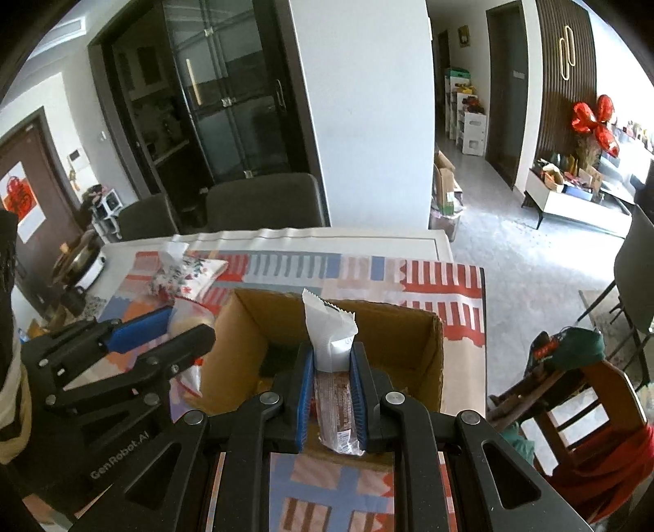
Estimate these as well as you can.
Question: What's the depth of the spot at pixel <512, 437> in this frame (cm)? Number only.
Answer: 30.7

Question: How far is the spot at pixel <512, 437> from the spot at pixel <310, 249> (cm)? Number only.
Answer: 57.6

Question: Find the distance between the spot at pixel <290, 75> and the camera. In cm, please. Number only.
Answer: 88.9

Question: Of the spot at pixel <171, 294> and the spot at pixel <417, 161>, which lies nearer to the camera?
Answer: spot at pixel <171, 294>

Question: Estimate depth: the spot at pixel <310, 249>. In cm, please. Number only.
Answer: 54.9

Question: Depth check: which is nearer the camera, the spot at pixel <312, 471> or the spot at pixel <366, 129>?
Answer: spot at pixel <312, 471>

